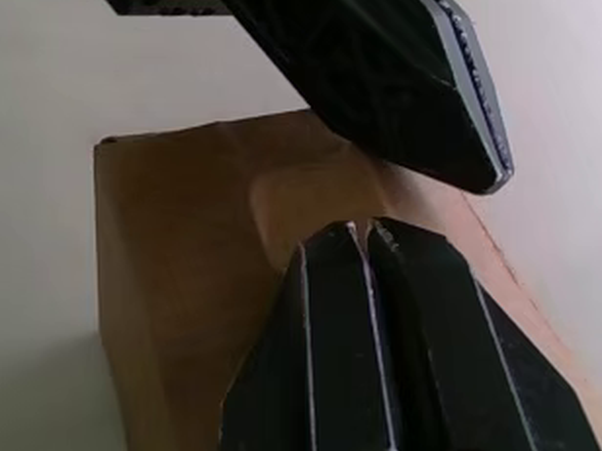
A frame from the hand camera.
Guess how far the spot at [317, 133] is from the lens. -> 13.7 cm
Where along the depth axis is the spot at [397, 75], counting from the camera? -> 12.6 cm
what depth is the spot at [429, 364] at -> 6.7 cm
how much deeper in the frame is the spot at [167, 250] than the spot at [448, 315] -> 4.6 cm
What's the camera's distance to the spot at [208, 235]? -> 11.9 cm
